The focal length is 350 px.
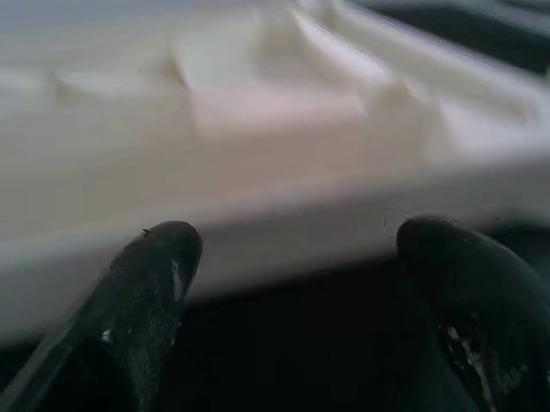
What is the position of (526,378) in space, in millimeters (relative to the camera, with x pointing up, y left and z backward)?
(-28, -40, -55)

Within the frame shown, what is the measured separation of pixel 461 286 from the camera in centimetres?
6.9

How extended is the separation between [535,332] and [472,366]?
0.048ft

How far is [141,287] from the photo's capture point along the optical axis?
66 mm

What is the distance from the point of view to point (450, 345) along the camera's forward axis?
71 mm

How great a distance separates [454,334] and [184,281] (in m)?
0.060

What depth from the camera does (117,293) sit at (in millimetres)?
62

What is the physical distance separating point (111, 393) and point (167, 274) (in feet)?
0.078

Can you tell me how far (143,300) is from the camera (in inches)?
2.56

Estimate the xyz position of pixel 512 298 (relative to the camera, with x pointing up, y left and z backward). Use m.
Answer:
(-0.017, -0.041, -0.060)

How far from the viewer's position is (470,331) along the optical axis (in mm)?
65

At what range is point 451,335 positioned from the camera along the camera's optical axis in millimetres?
71

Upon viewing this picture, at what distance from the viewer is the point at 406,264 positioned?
0.095 m

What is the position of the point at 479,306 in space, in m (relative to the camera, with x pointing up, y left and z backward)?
(-0.019, -0.037, -0.064)

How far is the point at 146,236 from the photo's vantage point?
0.086 meters

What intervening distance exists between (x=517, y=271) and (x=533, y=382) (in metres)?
0.019
